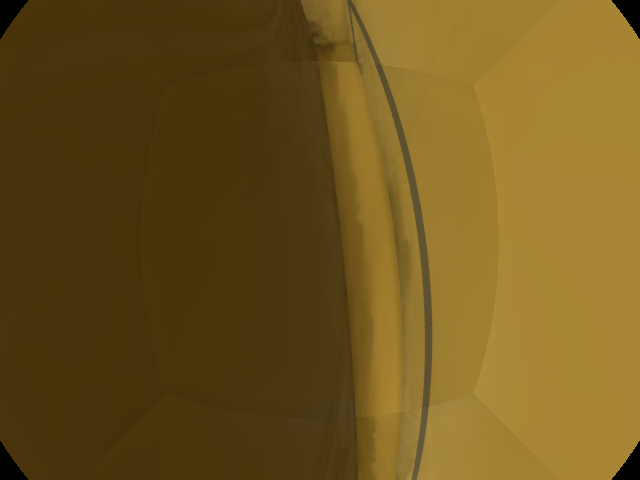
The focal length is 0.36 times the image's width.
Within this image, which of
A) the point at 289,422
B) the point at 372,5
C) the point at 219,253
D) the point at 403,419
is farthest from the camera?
the point at 403,419

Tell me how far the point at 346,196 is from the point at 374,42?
451 millimetres

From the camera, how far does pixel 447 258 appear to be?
222 mm

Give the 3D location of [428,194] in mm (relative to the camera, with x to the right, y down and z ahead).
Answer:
(139, -58, 265)

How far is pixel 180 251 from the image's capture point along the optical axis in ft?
0.255

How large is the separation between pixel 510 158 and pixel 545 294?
74mm

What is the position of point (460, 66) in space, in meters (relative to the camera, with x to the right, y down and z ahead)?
(0.100, -0.123, 0.106)

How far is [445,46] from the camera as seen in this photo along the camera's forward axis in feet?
0.367

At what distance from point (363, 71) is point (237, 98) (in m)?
0.716

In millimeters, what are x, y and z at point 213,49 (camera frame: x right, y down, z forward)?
(-66, -118, 94)

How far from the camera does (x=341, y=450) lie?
1.055 ft

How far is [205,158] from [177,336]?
3.20 inches

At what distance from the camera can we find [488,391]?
113mm

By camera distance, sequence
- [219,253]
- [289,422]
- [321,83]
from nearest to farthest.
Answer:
[219,253] < [289,422] < [321,83]

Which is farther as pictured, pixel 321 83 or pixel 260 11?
pixel 321 83

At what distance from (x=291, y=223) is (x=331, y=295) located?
21.7 cm

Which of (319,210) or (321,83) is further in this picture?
(321,83)

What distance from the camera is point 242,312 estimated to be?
11.6 cm

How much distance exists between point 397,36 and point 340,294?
0.510m

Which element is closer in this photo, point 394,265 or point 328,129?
point 394,265

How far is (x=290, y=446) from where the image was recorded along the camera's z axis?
0.132 metres

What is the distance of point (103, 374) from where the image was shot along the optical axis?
1.34 inches

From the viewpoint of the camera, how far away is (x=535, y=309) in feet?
0.252
